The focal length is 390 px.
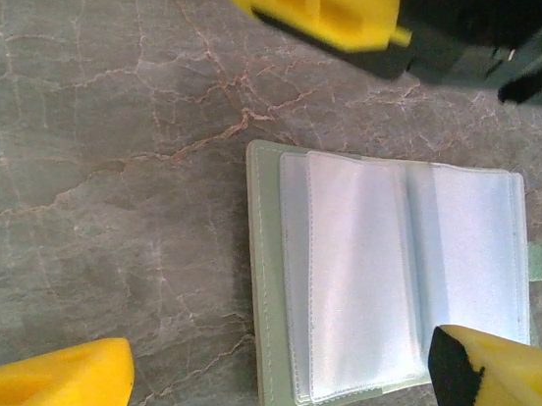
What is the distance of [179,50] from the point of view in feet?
0.52

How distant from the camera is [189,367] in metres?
0.14

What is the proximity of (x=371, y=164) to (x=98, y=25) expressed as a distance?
125mm

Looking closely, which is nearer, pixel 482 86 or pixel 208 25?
pixel 482 86

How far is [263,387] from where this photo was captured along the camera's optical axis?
137mm

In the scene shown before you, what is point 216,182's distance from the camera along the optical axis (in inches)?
6.04

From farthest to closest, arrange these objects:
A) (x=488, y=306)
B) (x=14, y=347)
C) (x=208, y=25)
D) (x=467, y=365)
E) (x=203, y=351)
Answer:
(x=488, y=306)
(x=208, y=25)
(x=203, y=351)
(x=14, y=347)
(x=467, y=365)

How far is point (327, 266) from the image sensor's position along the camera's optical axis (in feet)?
0.51

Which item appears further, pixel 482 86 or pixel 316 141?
pixel 316 141

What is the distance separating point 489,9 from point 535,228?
0.20 m

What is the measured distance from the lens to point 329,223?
159 mm

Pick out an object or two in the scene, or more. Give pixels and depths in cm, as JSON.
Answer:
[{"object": "open card holder", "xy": [388, 281], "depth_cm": 16.9}]

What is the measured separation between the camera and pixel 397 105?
0.20 meters

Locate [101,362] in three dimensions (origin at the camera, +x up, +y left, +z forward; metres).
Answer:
(-0.033, 0.035, 0.079)

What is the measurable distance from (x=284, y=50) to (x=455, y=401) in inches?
5.99

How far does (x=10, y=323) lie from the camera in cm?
11.9

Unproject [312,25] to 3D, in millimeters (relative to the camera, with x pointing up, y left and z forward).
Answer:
(38, -9, 82)
